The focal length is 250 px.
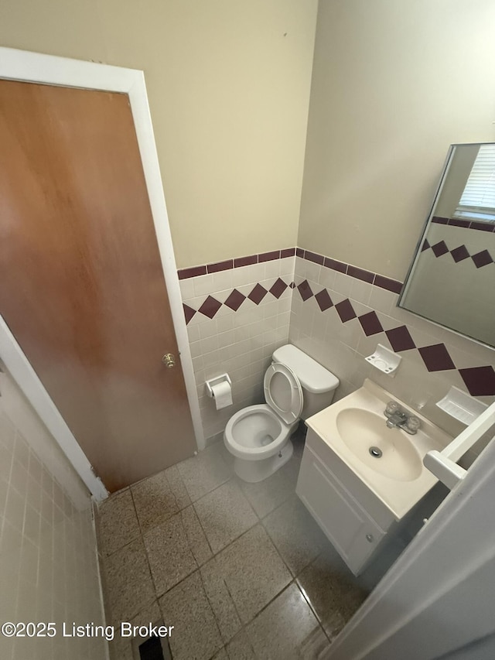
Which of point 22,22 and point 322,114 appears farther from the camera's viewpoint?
point 322,114

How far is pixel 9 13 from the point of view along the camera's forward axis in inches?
25.5

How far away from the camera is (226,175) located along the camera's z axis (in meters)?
1.10

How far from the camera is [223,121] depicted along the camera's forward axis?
1001mm

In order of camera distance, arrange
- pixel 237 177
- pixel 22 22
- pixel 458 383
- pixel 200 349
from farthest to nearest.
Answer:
pixel 200 349 → pixel 237 177 → pixel 458 383 → pixel 22 22

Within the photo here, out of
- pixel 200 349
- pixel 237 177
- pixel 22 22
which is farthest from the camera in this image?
pixel 200 349

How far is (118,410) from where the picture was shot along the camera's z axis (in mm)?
1298

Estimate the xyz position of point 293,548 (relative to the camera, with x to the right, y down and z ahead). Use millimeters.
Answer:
(243, 1152, 1333)

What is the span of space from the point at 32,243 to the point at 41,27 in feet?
1.89

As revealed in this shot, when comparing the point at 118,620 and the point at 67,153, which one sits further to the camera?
the point at 118,620

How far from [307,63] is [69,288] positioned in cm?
134

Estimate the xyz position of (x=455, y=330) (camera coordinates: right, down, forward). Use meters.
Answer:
(0.75, 0.00, 0.91)

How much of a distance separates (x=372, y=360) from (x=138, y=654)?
1.59 metres

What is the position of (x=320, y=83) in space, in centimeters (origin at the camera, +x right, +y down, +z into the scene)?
(31, -104, 107)

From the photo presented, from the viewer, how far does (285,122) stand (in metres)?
1.12

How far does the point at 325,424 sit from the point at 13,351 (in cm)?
128

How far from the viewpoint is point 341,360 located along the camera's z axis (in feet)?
4.59

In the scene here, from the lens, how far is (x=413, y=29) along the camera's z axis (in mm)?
781

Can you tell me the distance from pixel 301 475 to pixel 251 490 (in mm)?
405

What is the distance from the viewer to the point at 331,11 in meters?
0.95

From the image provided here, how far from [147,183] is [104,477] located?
1.56 meters

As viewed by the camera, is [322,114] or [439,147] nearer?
[439,147]

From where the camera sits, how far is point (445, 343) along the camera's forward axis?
95 cm
